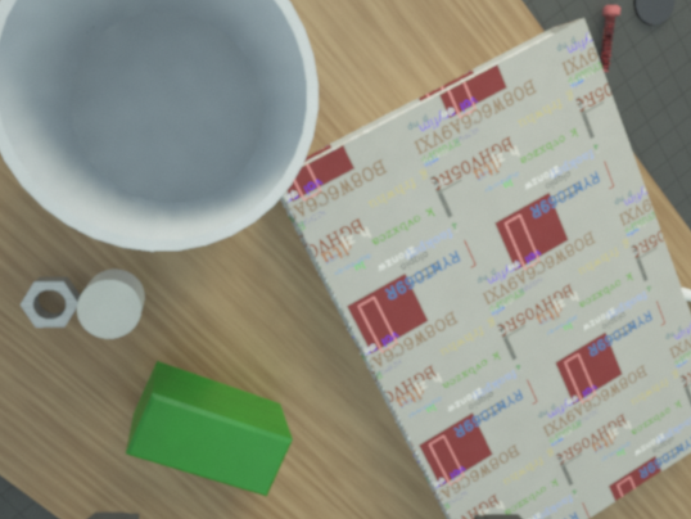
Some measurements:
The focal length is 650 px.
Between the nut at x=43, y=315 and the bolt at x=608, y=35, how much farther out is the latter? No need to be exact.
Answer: 0.04 m
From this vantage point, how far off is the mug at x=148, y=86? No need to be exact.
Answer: 0.27 m
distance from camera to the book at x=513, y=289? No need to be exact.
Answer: 0.30 m
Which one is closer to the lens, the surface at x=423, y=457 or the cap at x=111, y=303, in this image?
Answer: the cap at x=111, y=303
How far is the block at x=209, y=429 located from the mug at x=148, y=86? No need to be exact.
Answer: 0.14 m
